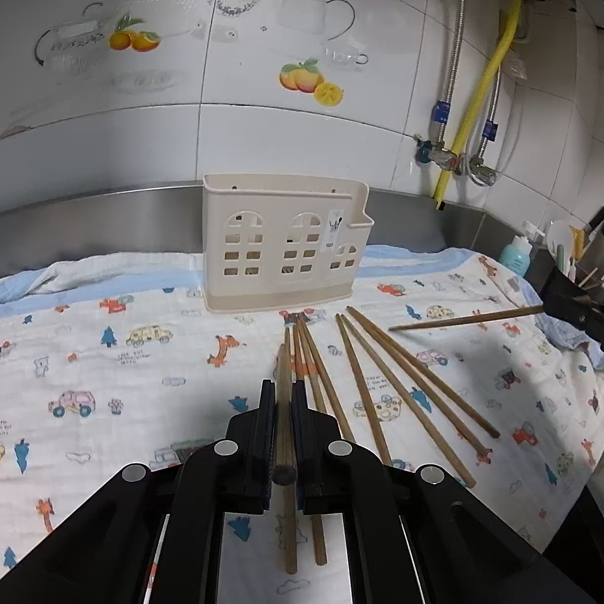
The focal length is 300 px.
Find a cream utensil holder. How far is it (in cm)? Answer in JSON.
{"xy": [281, 252], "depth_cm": 30.6}
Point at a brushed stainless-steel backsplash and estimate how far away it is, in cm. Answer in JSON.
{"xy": [63, 228], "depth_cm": 30.0}
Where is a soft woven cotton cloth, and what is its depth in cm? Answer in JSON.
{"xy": [87, 369], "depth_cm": 24.0}
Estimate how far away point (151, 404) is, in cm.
22.8
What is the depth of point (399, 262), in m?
0.51
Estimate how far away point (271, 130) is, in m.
0.35
